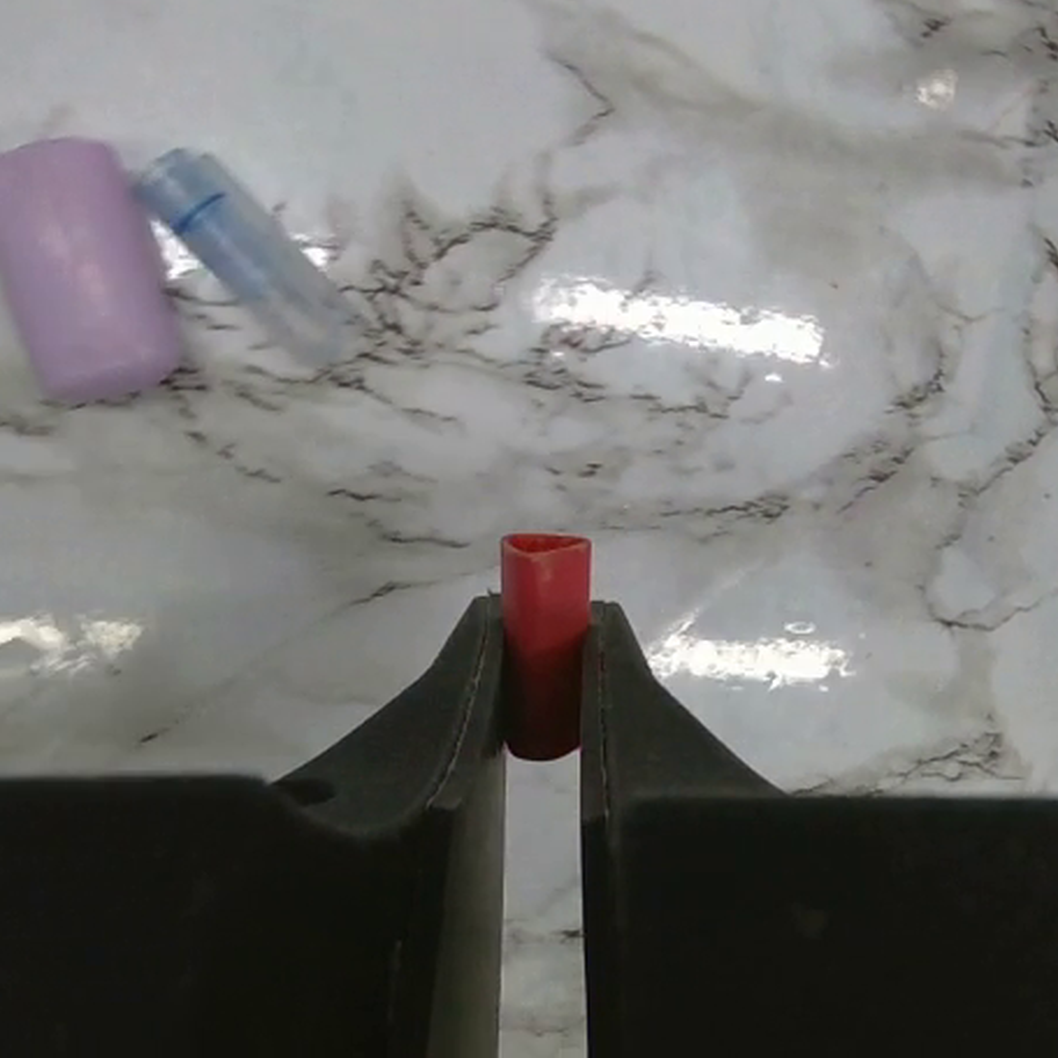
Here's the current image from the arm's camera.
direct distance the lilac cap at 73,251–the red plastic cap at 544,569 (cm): 10
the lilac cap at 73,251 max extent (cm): 4
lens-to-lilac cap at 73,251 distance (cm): 15
